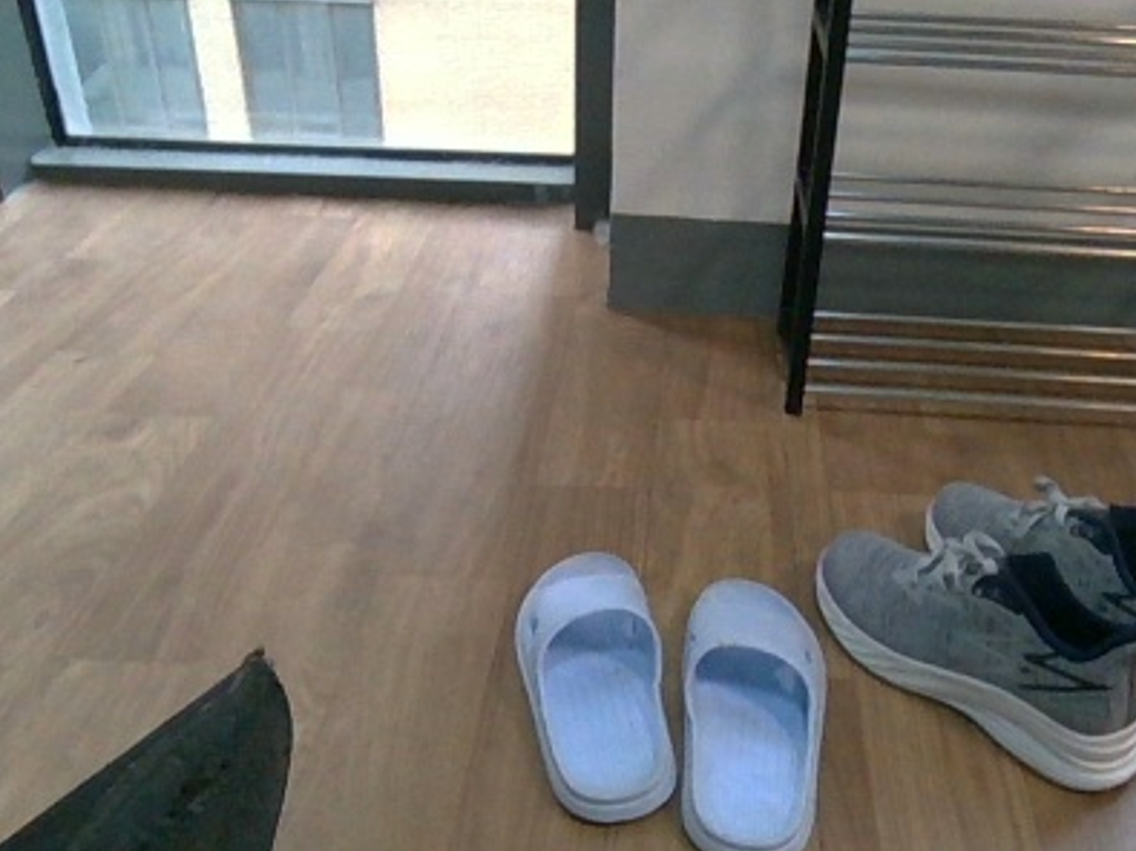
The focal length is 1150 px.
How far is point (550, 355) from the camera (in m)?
1.26
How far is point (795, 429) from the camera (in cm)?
111.4
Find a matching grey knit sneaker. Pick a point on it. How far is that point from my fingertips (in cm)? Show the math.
Where the fingertips would meet: at (743, 704), depth ~ 10.2 cm
Matching grey knit sneaker: at (979, 631), depth ~ 77.8 cm
Forward = object depth - fingertip depth = 77.8 - 10.2 = 67.6 cm
Right of the fingertips ~ 22.0 cm
Down from the fingertips ~ 9.3 cm
Straight-line distance = sqrt(forward**2 + right**2 + down**2) = sqrt(67.6**2 + 22.0**2 + 9.3**2) = 71.7 cm
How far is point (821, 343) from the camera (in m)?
1.29
